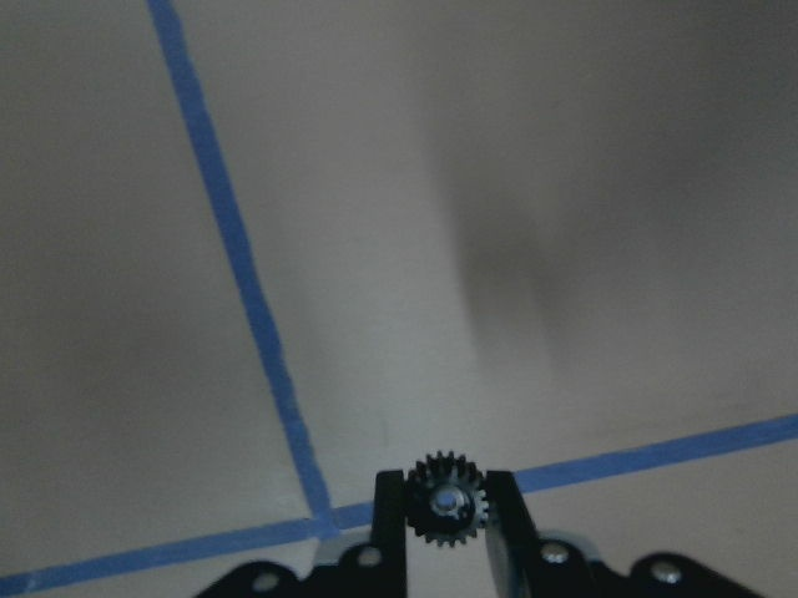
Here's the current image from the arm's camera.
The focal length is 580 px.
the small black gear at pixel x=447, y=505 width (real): 2.0cm
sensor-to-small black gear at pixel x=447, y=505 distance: 14.6cm
